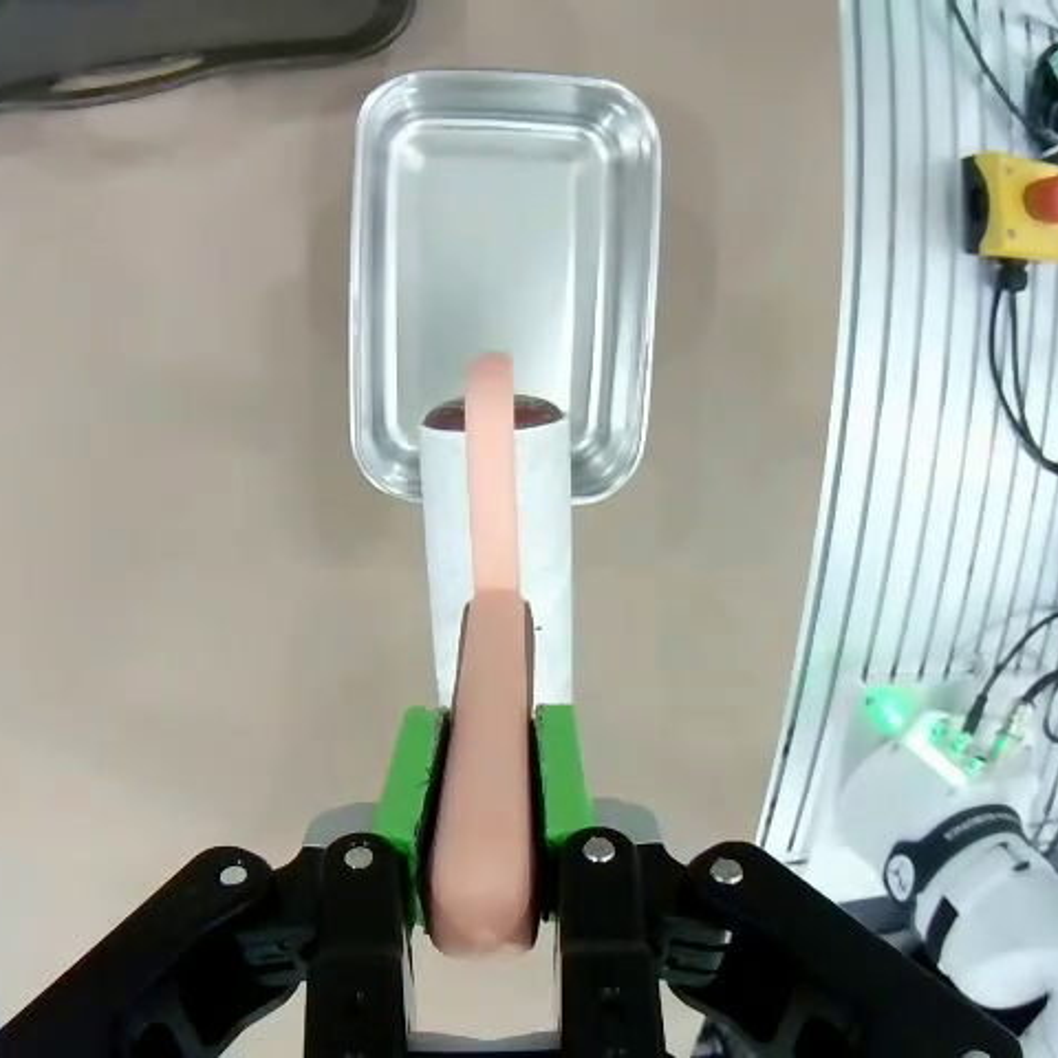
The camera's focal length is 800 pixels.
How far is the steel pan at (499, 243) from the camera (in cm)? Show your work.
Physical size ≈ 12.9 cm
Opposite edges: (349, 285), (655, 289)
Apparent size = √((655 − 349)² + (289 − 285)²) = 306 px
Depth = focal length × physical size ÷ apparent size = 800 × 12.9 ÷ 306 = 33.7 cm
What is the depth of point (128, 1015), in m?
0.07
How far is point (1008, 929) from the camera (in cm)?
40.8
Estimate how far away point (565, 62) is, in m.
0.34
